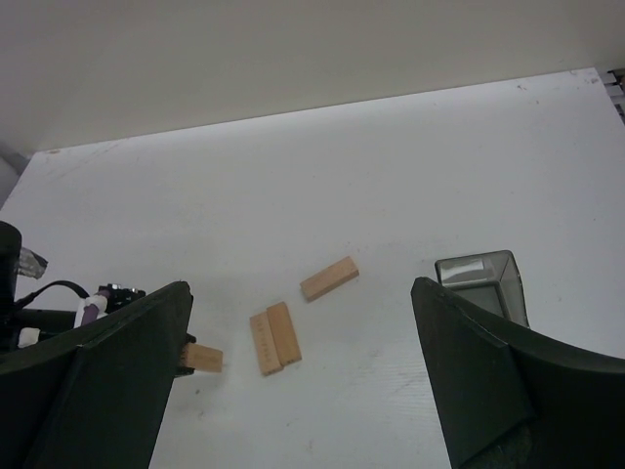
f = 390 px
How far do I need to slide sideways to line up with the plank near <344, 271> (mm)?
44 mm right.

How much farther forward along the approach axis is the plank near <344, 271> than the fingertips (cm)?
Close to 20.3 cm.

